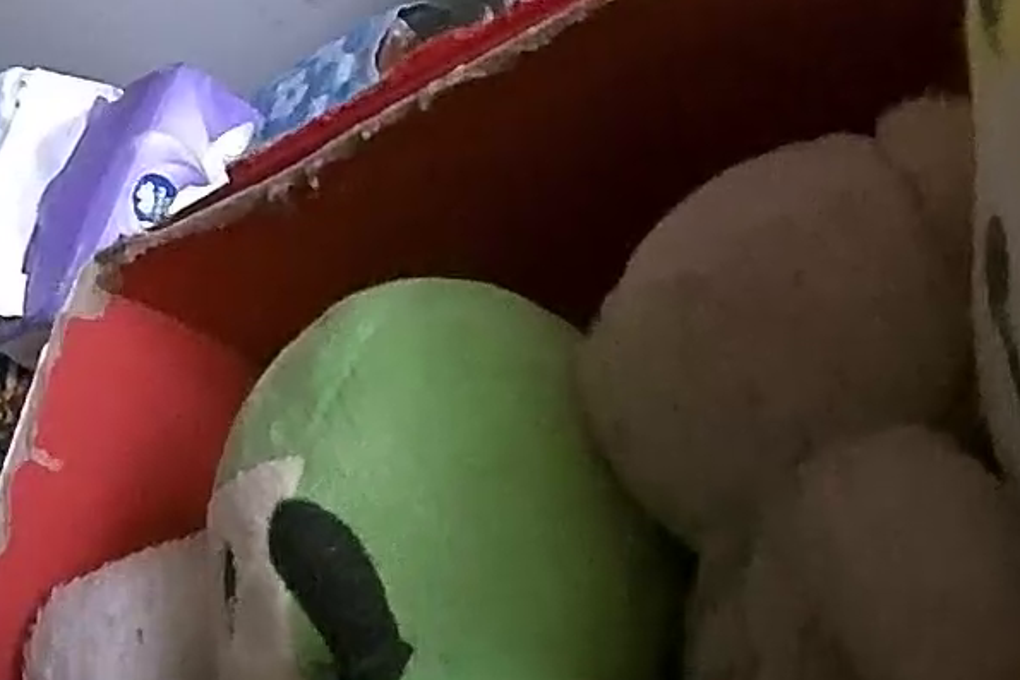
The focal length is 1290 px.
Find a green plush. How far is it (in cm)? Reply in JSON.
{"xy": [426, 528], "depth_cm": 16.3}
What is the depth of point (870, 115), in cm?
19.2
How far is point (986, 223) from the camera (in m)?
0.119
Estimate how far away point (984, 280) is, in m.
0.125
